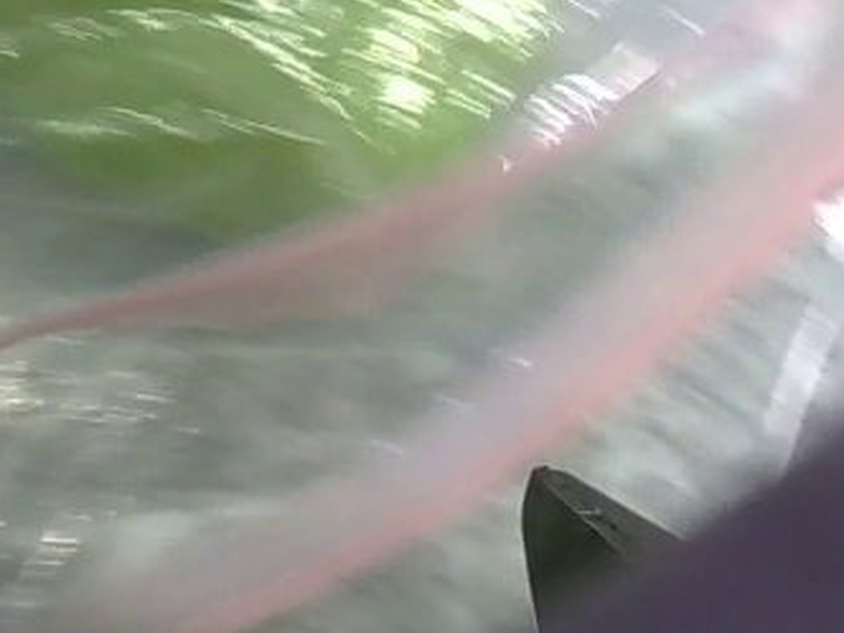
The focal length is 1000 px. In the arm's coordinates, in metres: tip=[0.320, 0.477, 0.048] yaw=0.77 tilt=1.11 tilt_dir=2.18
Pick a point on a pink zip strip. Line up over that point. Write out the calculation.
Pink zip strip: at (514, 405)
Spot straight below the gripper: (197, 512)
Offset right in the image ≈ 0.066 m
Offset up in the image ≈ 0.024 m
Image right, in the arm's axes = (cos(yaw), sin(yaw)) = (cos(0.77), sin(0.77)) = (0.718, 0.696)
Image up, in the arm's axes = (-sin(yaw), cos(yaw)) = (-0.696, 0.718)
Move = offset right × image right + offset up × image up = 0.066 × (0.718, 0.696) + 0.024 × (-0.696, 0.718) = (0.031, 0.063) m
New position = tip + move = (0.320, 0.477) + (0.031, 0.063) = (0.351, 0.540) m
Length of the move = √(0.031² + 0.063²) = 0.070 m
Lined up before the move (within 0.02 m)? 0.070 ≥ 0.02, so no
